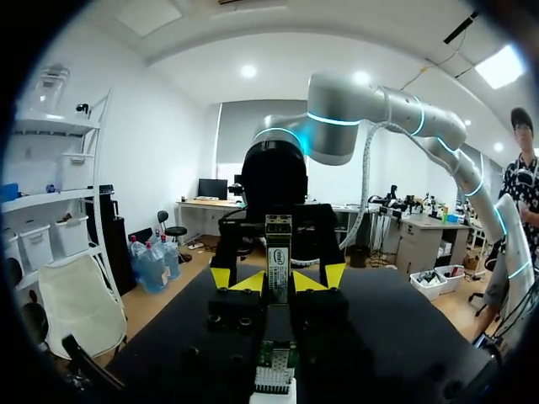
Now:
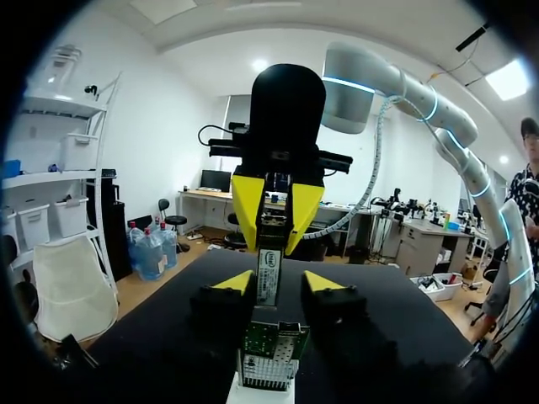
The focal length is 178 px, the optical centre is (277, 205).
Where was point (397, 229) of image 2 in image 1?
[395, 226]
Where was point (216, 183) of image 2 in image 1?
[213, 191]
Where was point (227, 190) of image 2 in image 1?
[225, 198]
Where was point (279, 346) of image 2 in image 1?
[274, 358]
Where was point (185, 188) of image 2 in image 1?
[183, 198]
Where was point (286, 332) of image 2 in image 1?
[279, 348]
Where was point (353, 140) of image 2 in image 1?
hidden
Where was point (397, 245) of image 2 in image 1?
[396, 241]
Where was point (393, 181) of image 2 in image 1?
[389, 178]
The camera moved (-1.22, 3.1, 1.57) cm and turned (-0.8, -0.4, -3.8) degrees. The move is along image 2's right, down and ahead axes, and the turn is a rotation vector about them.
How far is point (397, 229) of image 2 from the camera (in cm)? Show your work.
Same point in image 1: (395, 226)
Lens distortion: too large to triangulate
Estimated depth ≈ 179.9 cm
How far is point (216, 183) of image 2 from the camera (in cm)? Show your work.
Same point in image 1: (213, 191)
Lens distortion: small
Without the rotation = (213, 191) rotated by (0.8, 0.4, 3.8) degrees = (215, 184)
Disparity in x = 215 - 216 = -1 px, too small to triangulate
Estimated depth ≈ 308.5 cm
